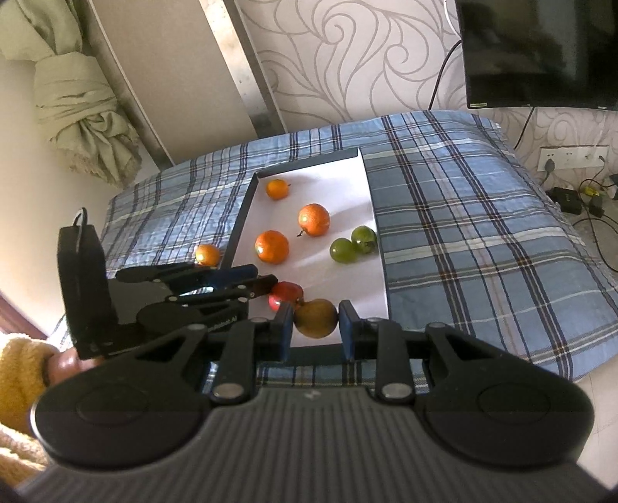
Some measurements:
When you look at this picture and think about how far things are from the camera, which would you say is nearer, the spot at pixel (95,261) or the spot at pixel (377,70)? the spot at pixel (95,261)
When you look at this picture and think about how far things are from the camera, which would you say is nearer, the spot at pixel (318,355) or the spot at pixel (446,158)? the spot at pixel (318,355)
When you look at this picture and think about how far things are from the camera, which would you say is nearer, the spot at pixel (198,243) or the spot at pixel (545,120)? the spot at pixel (198,243)
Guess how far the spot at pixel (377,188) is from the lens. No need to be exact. 40 centimetres
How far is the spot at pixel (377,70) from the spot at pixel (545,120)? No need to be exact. 52 centimetres
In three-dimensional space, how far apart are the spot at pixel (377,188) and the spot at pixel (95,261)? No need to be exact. 36 centimetres
